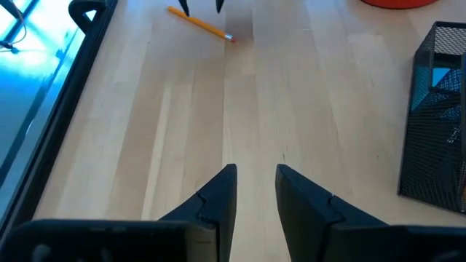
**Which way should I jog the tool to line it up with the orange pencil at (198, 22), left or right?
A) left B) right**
A

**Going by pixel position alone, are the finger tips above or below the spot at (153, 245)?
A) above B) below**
A

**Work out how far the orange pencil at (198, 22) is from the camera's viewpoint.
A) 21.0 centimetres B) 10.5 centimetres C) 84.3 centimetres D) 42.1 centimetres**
D

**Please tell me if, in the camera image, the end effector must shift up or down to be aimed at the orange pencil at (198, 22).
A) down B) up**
B

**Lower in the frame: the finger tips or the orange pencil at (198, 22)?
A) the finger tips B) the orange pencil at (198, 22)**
A

